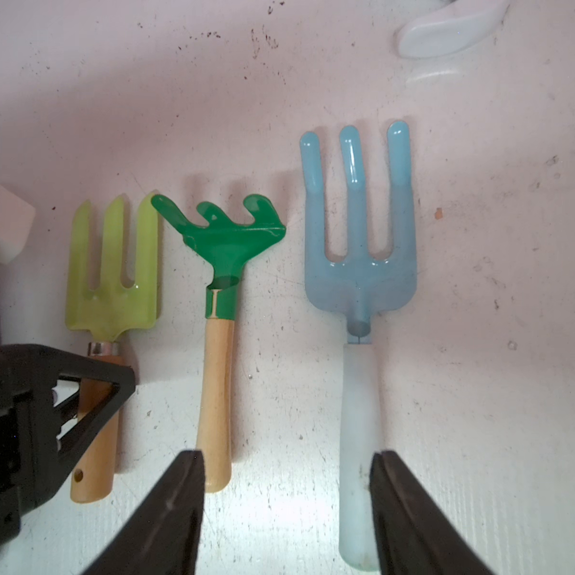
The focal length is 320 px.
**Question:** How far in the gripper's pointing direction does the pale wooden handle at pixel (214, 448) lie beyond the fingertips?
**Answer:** Approximately 6.0 cm.

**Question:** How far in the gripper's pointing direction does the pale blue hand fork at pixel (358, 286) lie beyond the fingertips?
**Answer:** Approximately 10.3 cm.

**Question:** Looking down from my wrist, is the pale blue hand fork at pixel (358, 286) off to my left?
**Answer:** No.

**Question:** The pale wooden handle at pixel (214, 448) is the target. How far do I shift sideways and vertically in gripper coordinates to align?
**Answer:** 4.6 cm to the left, 6.7 cm down.

